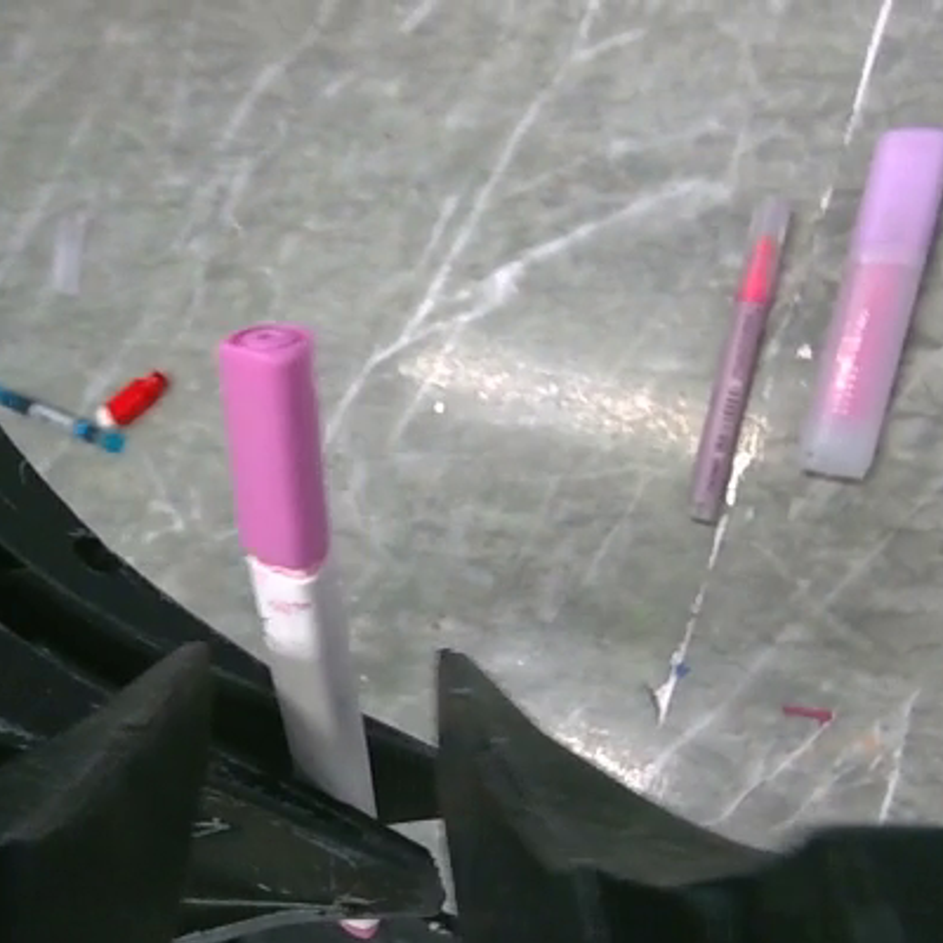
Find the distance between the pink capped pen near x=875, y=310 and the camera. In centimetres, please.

31.1 cm.

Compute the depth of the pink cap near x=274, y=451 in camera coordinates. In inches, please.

4.7 in.

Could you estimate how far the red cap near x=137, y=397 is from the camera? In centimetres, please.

46.5 cm.

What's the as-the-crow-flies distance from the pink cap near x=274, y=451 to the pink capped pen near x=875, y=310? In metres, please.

0.278 m.

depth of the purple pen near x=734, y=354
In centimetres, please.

33.8 cm.

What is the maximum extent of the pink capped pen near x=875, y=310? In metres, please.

0.118 m.

